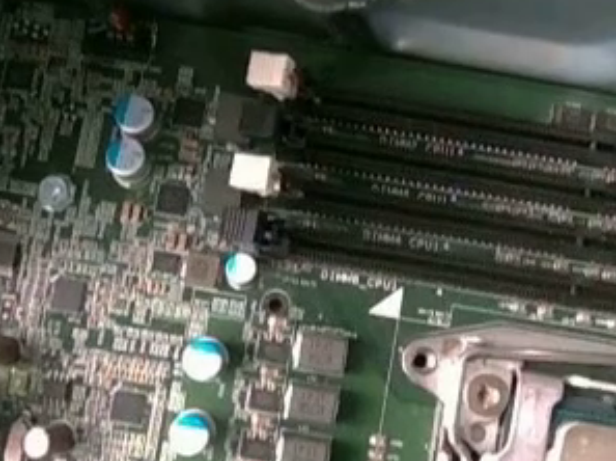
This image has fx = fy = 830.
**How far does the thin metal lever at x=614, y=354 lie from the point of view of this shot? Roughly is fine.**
0.17 metres

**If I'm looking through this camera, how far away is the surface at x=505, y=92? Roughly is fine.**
0.18 metres

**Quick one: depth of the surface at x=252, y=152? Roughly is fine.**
0.17 metres

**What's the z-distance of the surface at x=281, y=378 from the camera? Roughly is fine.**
0.17 metres

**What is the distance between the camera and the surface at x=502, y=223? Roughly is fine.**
0.17 metres

